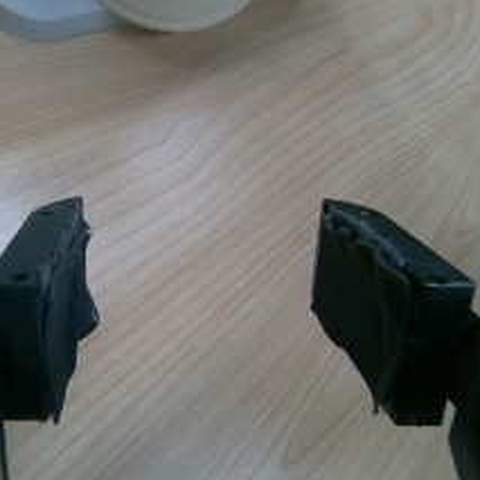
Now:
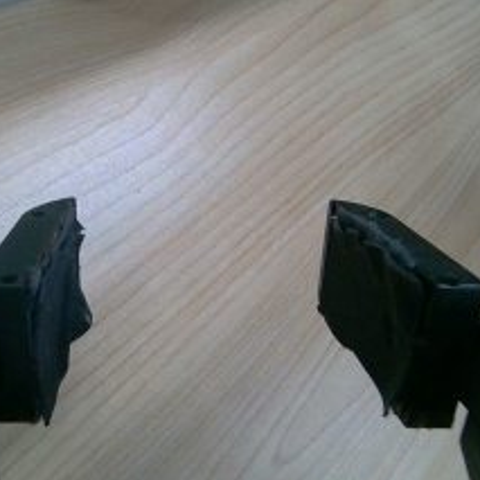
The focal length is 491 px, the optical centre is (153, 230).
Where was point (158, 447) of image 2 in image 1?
[186, 443]
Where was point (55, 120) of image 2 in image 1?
[99, 145]
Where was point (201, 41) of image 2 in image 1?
[222, 85]
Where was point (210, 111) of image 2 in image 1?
[229, 147]
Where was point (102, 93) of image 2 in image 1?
[139, 124]
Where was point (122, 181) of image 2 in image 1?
[156, 203]
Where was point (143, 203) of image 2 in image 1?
[173, 225]
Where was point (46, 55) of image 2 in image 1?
[92, 87]
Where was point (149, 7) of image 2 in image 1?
[179, 52]
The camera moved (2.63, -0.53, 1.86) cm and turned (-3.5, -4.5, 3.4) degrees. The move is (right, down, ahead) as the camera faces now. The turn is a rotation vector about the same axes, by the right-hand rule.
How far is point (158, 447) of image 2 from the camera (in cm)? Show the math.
Same point in image 1: (186, 443)
Lens distortion: small
Without the rotation = (186, 443) rotated by (3.5, 4.5, -3.4) degrees = (235, 407)
Parallax in x = 235 - 158 = 77 px
Pixels from centre = 235 - 153 = 82 px
Depth = (focal length * move right - pixels from centre * move ahead) / parallax = (491 * 2.63 - 82 * 1.86) / 77 = (1291.33 - 152.52) / 77 = 1138.81 / 77 = 14.8 cm
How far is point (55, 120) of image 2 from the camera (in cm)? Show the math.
Same point in image 1: (99, 145)
Lens distortion: small
Without the rotation = (99, 145) rotated by (3.5, 4.5, -3.4) degrees = (131, 117)
Parallax in x = 131 - 55 = 76 px
Pixels from centre = 131 - 153 = -22 px
Depth = (focal length * move right - pixels from centre * move ahead) / parallax = (491 * 2.63 - (-22) * 1.86) / 76 = (1291.33 - (-40.92)) / 76 = 1332.25 / 76 = 17.5 cm
